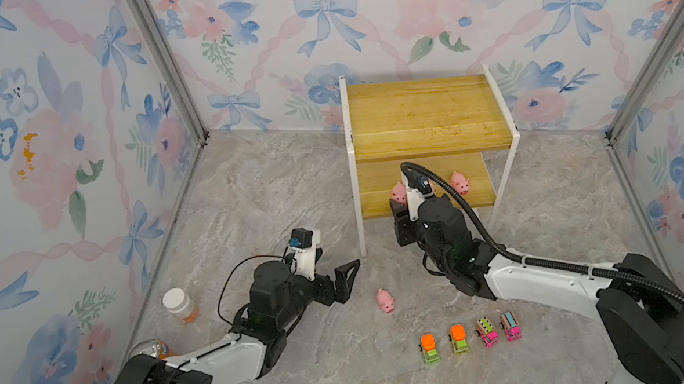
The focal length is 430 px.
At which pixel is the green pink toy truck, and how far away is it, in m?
(488, 332), 0.848 m
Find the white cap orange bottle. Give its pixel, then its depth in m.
(176, 301), 0.836 m
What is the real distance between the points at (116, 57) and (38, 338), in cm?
54.4
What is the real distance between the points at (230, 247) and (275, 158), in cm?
28.0
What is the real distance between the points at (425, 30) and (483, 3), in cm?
14.1
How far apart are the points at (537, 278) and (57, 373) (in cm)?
78.3
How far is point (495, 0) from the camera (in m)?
0.958
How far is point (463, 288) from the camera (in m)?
0.667
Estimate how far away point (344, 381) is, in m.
0.822
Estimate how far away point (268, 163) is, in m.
1.162
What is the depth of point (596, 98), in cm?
116.5
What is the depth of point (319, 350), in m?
0.860
